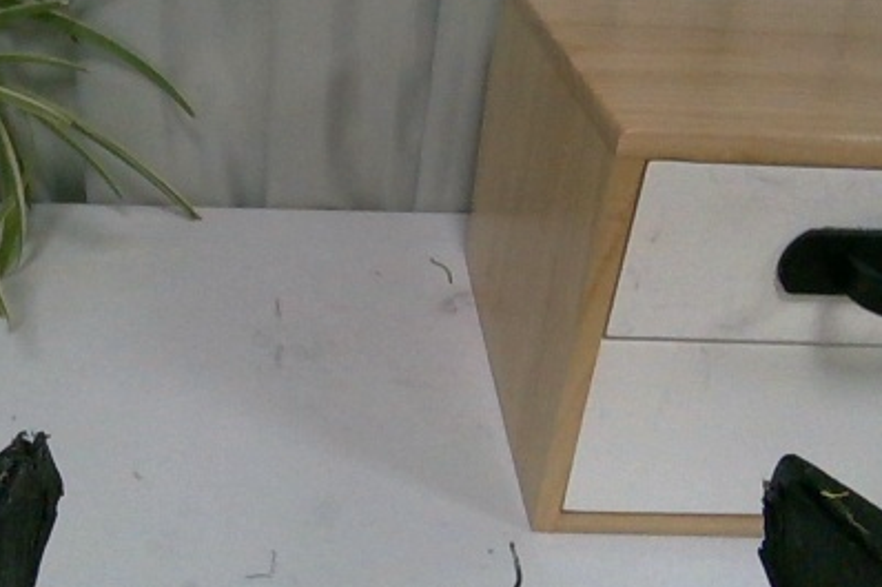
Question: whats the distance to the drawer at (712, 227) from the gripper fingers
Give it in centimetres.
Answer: 27.5 centimetres.

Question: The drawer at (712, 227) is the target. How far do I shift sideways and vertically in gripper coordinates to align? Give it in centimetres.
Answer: Right by 14.2 centimetres and down by 8.7 centimetres.

